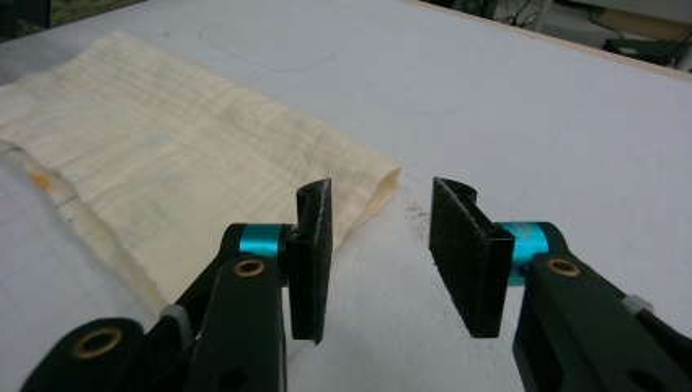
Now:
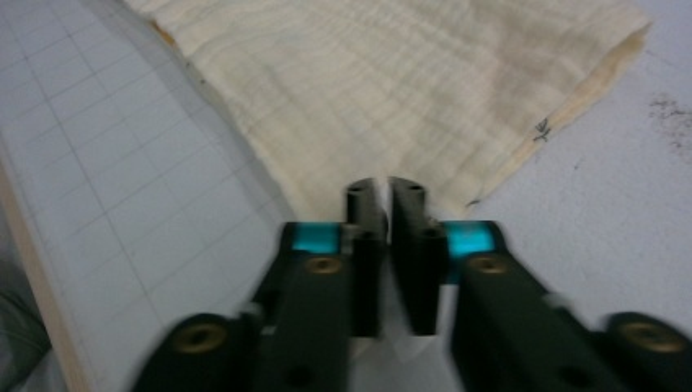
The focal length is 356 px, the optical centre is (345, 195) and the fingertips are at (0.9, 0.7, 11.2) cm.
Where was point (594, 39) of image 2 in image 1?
[371, 175]
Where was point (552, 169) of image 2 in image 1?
[340, 262]
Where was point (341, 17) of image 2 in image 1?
[216, 162]
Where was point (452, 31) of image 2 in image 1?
[294, 173]
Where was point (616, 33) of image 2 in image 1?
[381, 171]
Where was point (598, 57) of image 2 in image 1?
[374, 185]
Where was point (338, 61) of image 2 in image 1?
[212, 193]
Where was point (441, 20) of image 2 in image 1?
[287, 166]
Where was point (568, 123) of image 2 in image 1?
[354, 228]
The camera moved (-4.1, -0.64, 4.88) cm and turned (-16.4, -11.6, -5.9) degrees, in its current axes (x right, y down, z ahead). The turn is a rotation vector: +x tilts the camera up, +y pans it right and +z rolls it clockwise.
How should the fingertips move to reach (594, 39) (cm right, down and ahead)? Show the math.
Match in image 1: (371, 175)
Lens distortion: small
Corrected for the turn = (371, 175) rotated by (16.4, 11.6, 5.9) degrees = (458, 72)
Parallax in x = 458 - 594 = -136 px
Pixels from centre = 458 - 345 = 113 px
Depth = (focal length * move right - pixels from centre * move ahead) / parallax = (356 * (-4.1) - 113 * 4.88) / (-136) = (-1459.6 - 551.44) / (-136) = -2011.04 / (-136) = 14.8 cm
Right of the camera = (x - centre x) * depth / focal length = (594 - 345) * 14.8 / 356 = 10.4 cm
Down from the camera = (y - centre y) * depth / focal length = (39 - 195) * 14.8 / 356 = -6.5 cm
Offset = (right, down, depth) - fingertips = (10.4, -6.5, 14.8) - (0.9, 0.7, 11.2) = (9.5, -7.2, 3.6) cm
Between the fingers? no
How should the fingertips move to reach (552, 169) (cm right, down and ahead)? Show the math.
Match in image 1: (340, 262)
Lens distortion: small
Corrected for the turn = (340, 262) rotated by (16.4, 11.6, 5.9) degrees = (411, 162)
Parallax in x = 411 - 552 = -141 px
Pixels from centre = 411 - 345 = 66 px
Depth = (focal length * move right - pixels from centre * move ahead) / parallax = (356 * (-4.1) - 66 * 4.88) / (-141) = (-1459.6 - 322.08) / (-141) = -1781.68 / (-141) = 12.6 cm
Right of the camera = (x - centre x) * depth / focal length = (552 - 345) * 12.6 / 356 = 7.3 cm
Down from the camera = (y - centre y) * depth / focal length = (169 - 195) * 12.6 / 356 = -0.9 cm
Offset = (right, down, depth) - fingertips = (7.3, -0.9, 12.6) - (0.9, 0.7, 11.2) = (6.4, -1.6, 1.4) cm
Between the fingers? no
